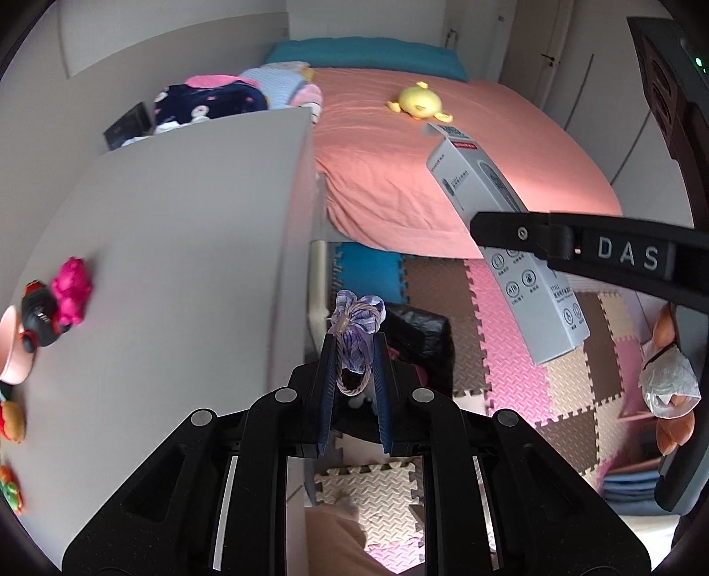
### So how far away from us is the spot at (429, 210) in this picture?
approximately 88.5 cm

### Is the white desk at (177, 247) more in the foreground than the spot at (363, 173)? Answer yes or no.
yes

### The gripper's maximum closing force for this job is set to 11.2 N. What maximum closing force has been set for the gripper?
The maximum closing force is set to 11.2 N.

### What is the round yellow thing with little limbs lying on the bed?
A plush toy

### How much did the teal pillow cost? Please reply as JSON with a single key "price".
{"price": "can't tell from the photo"}

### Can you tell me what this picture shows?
A black gripper holds a bunched-up purple and white item in a bedroom with a pale table, a pink-covered bed and colorful foam floor tiles, while another black arm on the right is by a white and grey box.

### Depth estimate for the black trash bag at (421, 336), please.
approximately 76.5 cm

